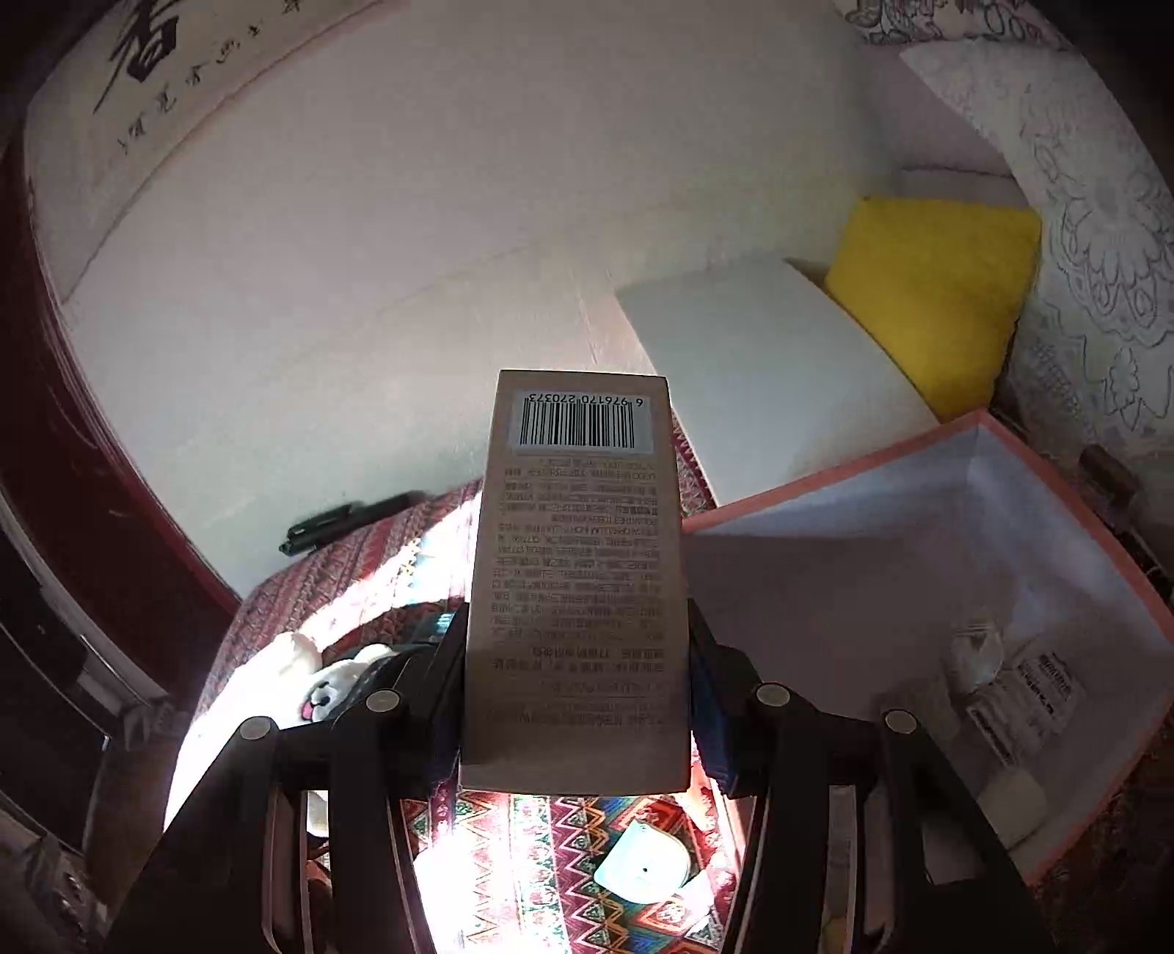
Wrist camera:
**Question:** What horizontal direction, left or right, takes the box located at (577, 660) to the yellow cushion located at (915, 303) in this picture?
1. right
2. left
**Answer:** 1

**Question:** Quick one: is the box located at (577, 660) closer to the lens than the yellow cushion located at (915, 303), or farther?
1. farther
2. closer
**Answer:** 2

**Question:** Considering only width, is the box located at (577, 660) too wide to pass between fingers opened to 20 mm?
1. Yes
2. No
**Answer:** 1

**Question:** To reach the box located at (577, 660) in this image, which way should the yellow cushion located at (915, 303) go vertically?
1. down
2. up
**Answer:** 1

